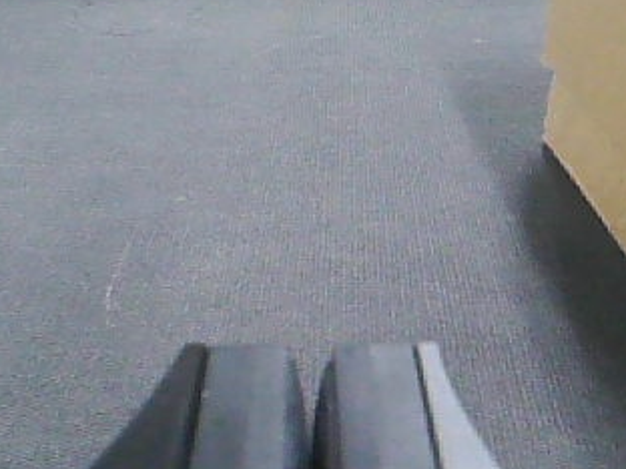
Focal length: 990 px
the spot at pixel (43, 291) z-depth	425mm
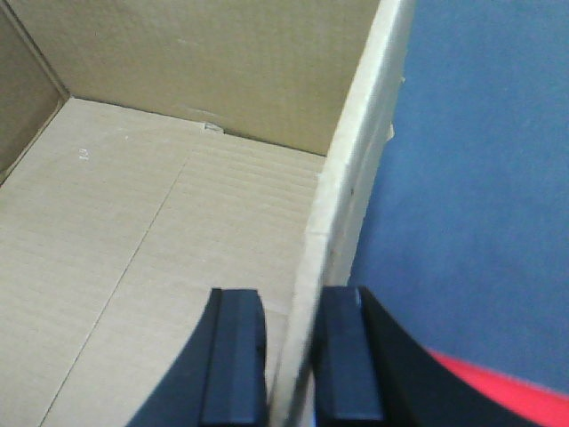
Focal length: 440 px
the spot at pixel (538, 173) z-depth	500mm
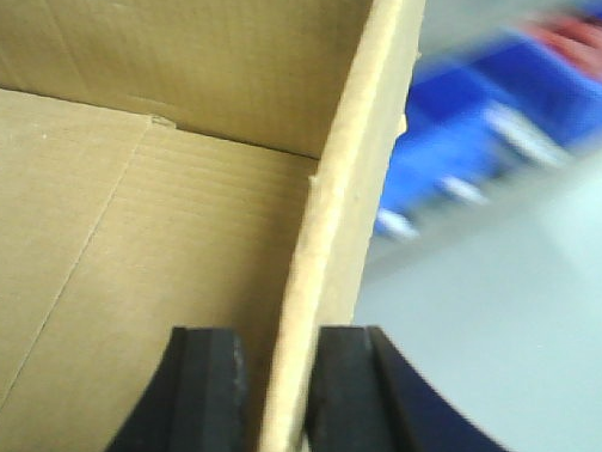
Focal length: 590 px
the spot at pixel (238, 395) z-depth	91mm
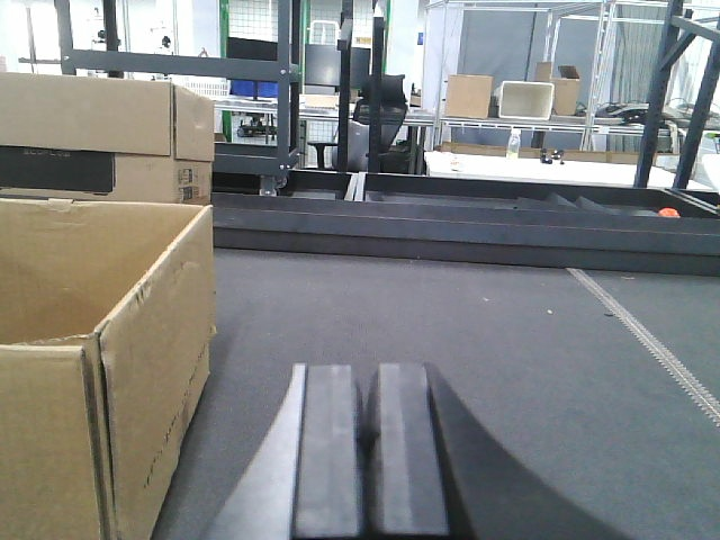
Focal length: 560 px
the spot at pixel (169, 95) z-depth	993mm
